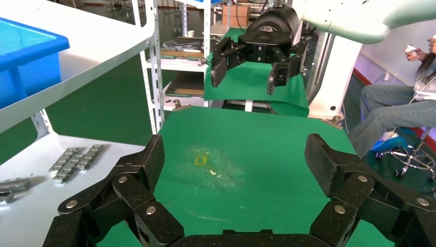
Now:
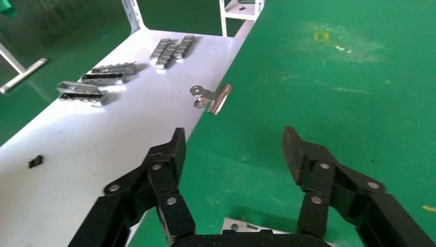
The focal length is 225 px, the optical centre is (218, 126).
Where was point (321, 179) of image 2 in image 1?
on the gripper
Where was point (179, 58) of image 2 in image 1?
[82, 169]
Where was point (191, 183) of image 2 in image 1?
out of view
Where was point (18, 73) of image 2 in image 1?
out of view
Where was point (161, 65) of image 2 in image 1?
[59, 179]
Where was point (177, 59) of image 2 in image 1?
[80, 171]
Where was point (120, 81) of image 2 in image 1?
[4, 201]
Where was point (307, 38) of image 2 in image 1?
[189, 162]
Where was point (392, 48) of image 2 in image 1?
[251, 172]
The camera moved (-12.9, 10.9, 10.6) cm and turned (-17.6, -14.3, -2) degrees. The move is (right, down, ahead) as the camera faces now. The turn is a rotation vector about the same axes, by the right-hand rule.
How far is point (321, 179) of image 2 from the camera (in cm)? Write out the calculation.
Match in image 1: it moves with the camera, so can't triangulate
Estimated depth ≈ 10.8 cm
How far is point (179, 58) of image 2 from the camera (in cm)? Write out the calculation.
Match in image 1: (82, 169)
Lens distortion: small
With the camera's turn undone = (82, 169) rotated by (17.6, 14.3, 2) degrees = (151, 95)
Disparity in y = 95 − 58 = 37 px
Pixels from centre = 95 − 126 = -31 px
Depth = (focal length × move down − pixels from centre × move ahead) ÷ disparity = (225 × 10.9 − (-31) × 10.6) ÷ 37 = (2452.5 − (-328.6)) ÷ 37 = 2781.1 ÷ 37 = 75.2 cm
